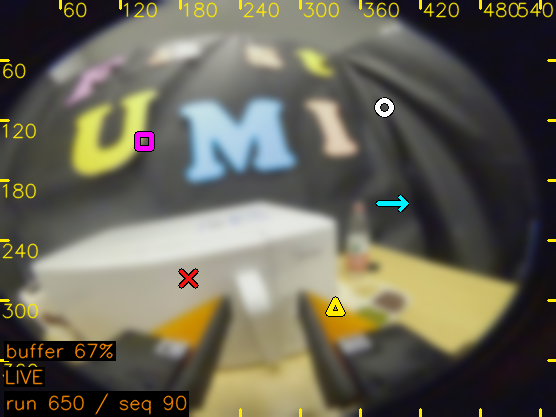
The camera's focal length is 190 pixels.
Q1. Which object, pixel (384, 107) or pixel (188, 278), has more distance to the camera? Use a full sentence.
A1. In this photo, of pixel (384, 107) and pixel (188, 278), the more distant one is pixel (384, 107).

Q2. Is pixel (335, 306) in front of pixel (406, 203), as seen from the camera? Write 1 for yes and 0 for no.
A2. 1

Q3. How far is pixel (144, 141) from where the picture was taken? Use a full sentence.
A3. In this image, the depth of pixel (144, 141) is roughly 16.7 inches.

